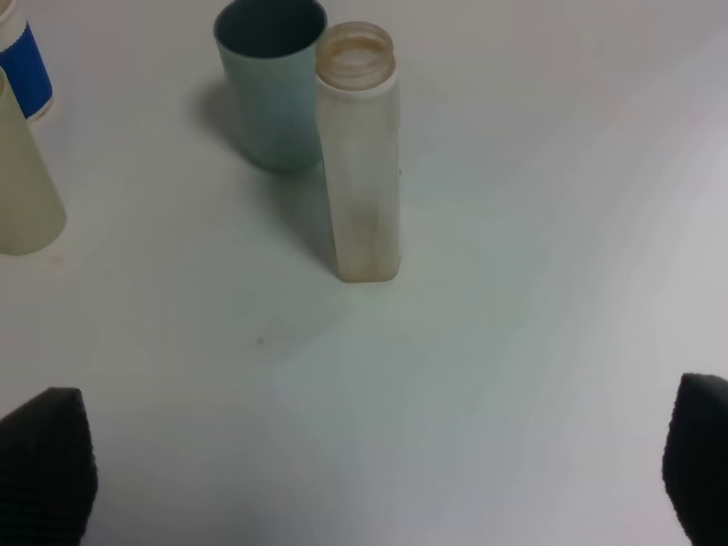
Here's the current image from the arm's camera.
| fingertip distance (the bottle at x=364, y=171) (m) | 0.234 |
